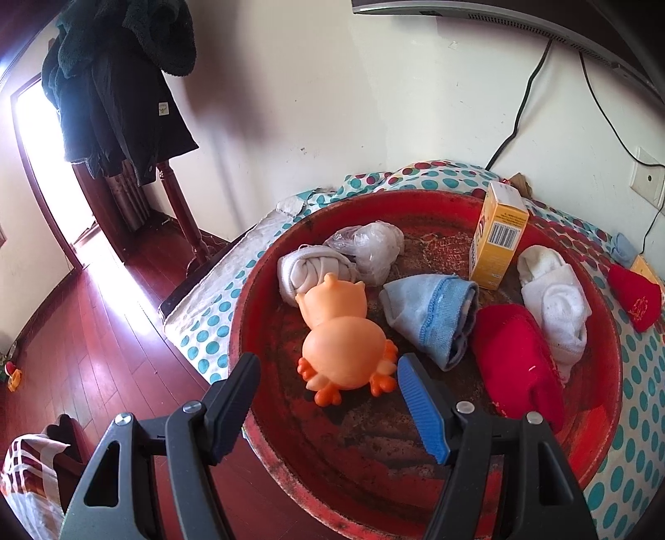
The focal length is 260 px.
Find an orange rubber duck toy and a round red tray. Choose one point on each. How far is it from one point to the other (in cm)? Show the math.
Orange rubber duck toy: at (347, 351), depth ≈ 13.6 cm
Round red tray: at (354, 462), depth ≈ 12.4 cm
Offset in the image plane ≈ 6.8 cm
Depth offset = 13.6 - 12.4 = 1.2 cm
Straight-line distance = √(offset in the image plane² + depth offset²) = √(6.8² + 1.2²) = 6.9 cm
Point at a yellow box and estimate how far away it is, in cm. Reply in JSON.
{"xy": [504, 216], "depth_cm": 15.3}
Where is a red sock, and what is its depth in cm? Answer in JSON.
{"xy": [520, 377], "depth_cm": 9.6}
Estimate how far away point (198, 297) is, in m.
0.45
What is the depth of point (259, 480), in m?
0.57
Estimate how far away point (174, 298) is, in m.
0.46
